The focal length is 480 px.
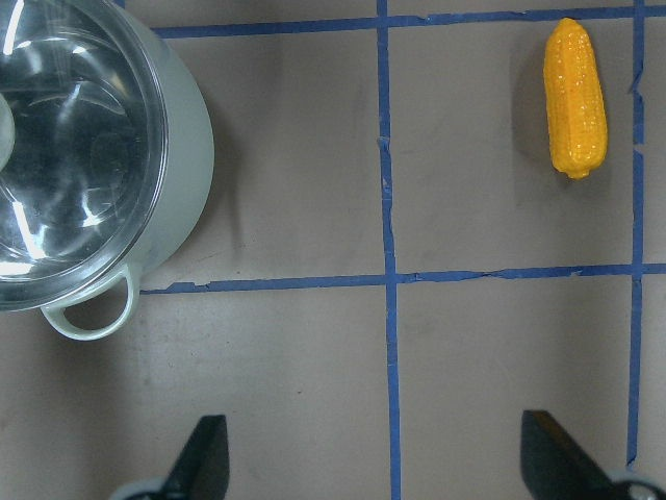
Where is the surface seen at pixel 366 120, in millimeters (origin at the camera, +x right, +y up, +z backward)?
(26, 118, -451)

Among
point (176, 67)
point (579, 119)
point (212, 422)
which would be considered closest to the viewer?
point (212, 422)

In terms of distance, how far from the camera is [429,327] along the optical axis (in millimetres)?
469

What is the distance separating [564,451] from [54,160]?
0.440m

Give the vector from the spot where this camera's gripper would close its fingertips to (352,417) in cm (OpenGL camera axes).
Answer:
(0.2, -10.9, -31.8)

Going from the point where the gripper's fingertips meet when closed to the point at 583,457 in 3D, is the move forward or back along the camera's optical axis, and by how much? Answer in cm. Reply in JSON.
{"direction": "back", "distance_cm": 4.3}

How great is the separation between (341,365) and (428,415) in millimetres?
100

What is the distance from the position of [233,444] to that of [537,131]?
0.423m

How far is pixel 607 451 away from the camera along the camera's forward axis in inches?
18.87

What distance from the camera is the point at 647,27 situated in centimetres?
44.1

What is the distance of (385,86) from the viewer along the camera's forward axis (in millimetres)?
448

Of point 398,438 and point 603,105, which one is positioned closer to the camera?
point 603,105

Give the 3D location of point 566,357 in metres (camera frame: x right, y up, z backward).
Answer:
(0.223, -0.109, -0.471)

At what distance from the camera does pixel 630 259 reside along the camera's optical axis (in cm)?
46.1

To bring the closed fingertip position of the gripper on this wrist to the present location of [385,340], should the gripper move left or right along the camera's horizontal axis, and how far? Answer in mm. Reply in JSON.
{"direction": "right", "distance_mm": 34}

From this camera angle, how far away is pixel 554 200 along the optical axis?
1.498 feet

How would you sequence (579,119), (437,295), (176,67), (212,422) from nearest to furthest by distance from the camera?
(212,422), (176,67), (579,119), (437,295)

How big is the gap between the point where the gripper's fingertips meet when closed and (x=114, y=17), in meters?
0.307

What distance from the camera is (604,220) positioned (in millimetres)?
458

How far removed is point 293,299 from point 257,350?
0.062m

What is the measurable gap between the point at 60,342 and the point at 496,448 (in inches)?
17.50

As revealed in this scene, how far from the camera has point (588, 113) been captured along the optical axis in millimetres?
409

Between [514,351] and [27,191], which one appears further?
[514,351]

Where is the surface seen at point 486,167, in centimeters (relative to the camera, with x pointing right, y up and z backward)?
(13.9, 7.5, -45.4)

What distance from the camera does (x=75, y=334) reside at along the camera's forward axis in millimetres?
348

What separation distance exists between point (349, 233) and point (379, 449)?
0.218 m

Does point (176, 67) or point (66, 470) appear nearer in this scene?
point (176, 67)
